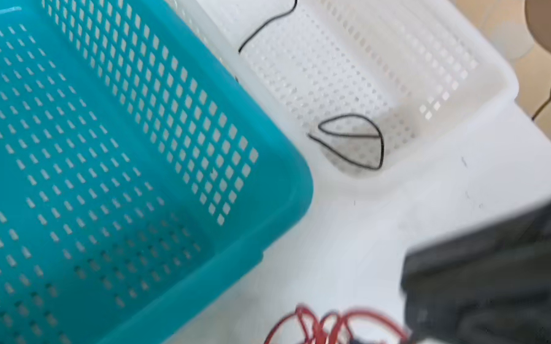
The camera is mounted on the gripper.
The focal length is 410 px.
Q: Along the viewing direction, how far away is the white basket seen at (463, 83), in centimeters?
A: 40.9
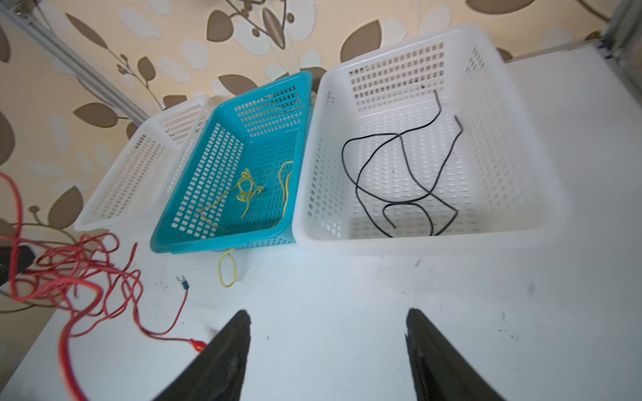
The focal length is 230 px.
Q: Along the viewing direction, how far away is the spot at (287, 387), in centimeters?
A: 28.2
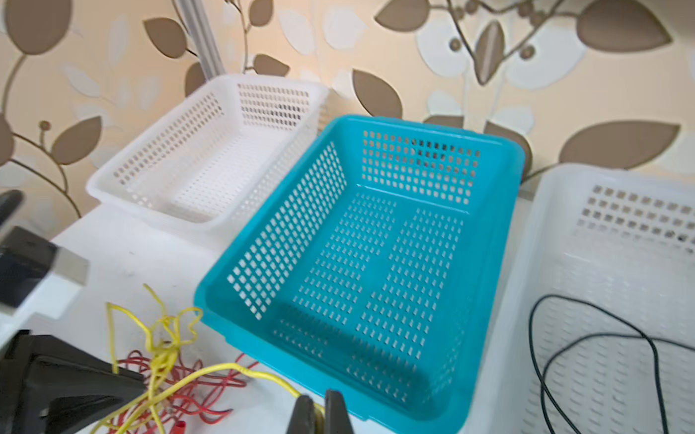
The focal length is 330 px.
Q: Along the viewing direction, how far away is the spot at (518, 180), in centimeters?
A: 38.6
